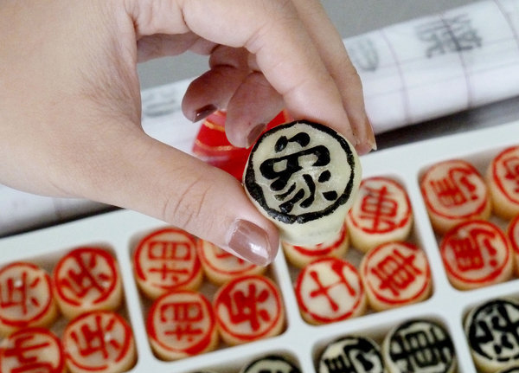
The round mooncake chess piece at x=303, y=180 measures 3.5 cm across.
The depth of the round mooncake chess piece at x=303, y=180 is 29.5 cm.
